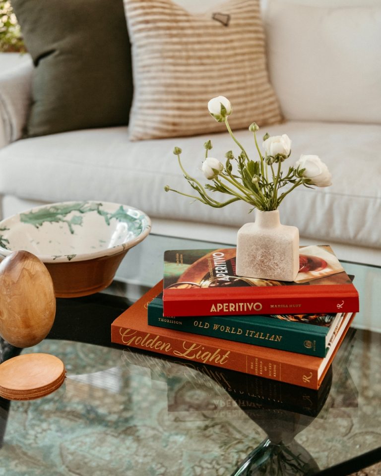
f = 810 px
[INFO] Euclidean the flower arrangement seen at column 251, row 171–the green book seen at column 258, row 328 (cm): 20.2
[INFO] Euclidean point column 138, row 366–the red book seen at column 222, row 348 (cm): 11.5
[INFO] Euclidean the book spine seen at column 215, row 356–the textured stone vase seen at column 268, row 248 (cm): 15.8
[INFO] Euclidean point column 72, row 312–the stack of book seen at column 246, row 316 (cm): 29.7
[INFO] Euclidean point column 314, row 315–point column 128, row 381 (cm): 25.1
[INFO] the flower arrangement distance from viewpoint (cm): 104.9
[INFO] point column 314, row 315 depth value (cm): 103.7
